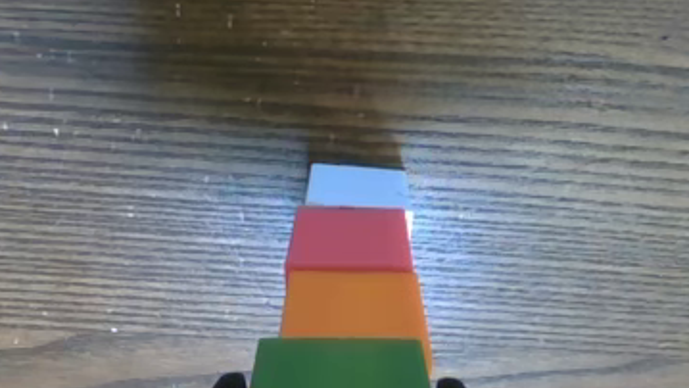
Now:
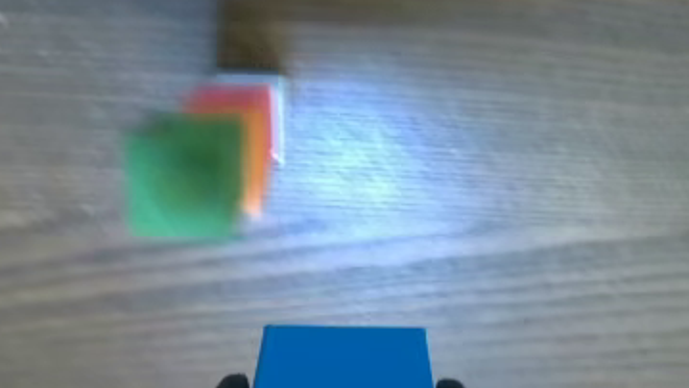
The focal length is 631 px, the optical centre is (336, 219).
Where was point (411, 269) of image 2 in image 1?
out of view
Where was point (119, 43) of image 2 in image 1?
[166, 119]
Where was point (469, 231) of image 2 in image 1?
[627, 366]
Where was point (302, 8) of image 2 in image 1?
[437, 79]
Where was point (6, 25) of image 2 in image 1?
out of view
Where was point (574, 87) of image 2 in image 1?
out of view
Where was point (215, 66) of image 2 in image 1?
[307, 153]
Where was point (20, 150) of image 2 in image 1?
[20, 256]
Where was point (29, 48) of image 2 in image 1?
[33, 123]
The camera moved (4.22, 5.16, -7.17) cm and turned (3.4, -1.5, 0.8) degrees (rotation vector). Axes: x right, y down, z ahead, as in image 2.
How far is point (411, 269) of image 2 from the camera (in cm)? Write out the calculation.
In image 1: out of view, so can't triangulate
Depth by eye ~ 27.1 cm
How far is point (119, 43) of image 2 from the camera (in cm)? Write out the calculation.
In image 1: (166, 119)
Lens distortion: small
Without the rotation = (166, 119) rotated by (-3.4, 1.5, -0.8) degrees = (184, 160)
Shift in y = 160 - 43 = 117 px
Pixels from centre = 160 - 219 = -59 px
Depth = (focal length * move down - pixels from centre * move ahead) / shift = (631 * 5.16 - (-59) * (-7.17)) / 117 = (3255.96 - 423.03) / 117 = 2832.93 / 117 = 24.2 cm
